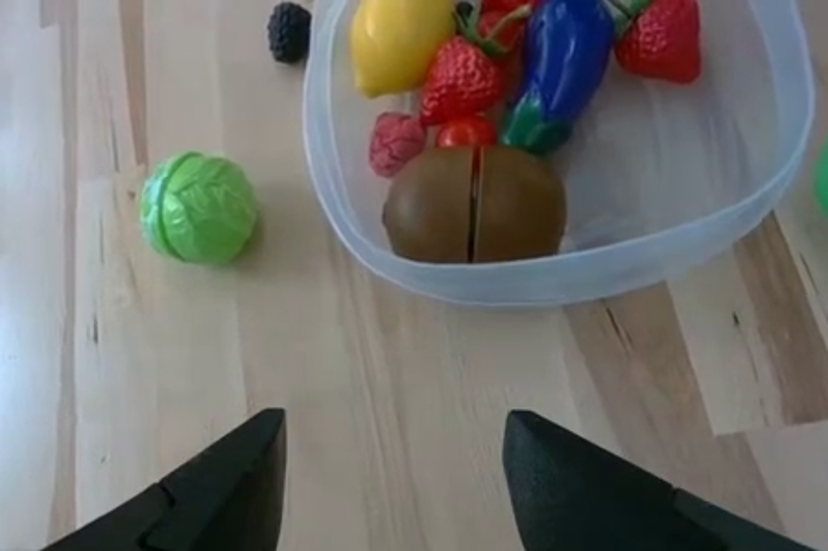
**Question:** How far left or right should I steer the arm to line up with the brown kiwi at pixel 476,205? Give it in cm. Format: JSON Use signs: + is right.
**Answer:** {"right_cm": 3}

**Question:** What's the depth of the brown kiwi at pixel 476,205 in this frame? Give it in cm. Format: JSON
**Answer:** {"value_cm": 20}

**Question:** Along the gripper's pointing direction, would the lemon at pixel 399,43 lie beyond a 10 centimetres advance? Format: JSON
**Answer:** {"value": true}

